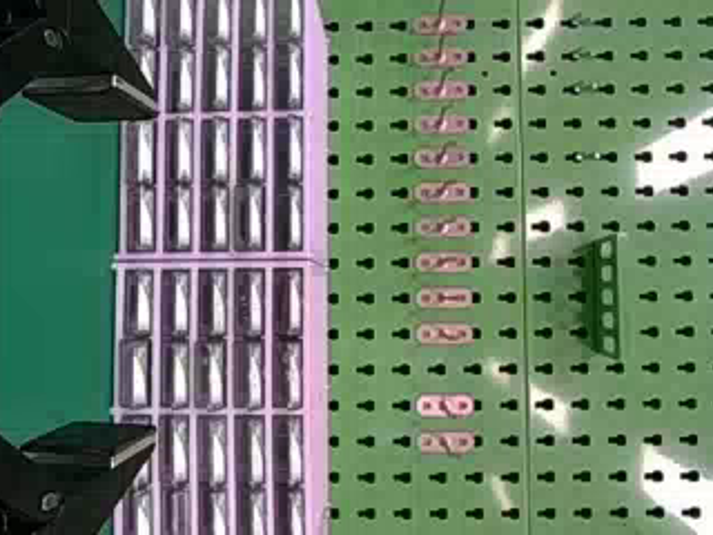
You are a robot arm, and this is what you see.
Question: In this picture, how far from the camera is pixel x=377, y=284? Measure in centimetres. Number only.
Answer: 68.1

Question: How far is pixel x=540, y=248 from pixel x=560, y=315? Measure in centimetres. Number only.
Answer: 9.8

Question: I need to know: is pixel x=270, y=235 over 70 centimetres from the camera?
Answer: nope

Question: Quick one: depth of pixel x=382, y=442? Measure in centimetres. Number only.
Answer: 66.6

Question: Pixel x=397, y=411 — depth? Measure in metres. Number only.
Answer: 0.666

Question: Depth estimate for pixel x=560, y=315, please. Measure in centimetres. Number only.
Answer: 65.9

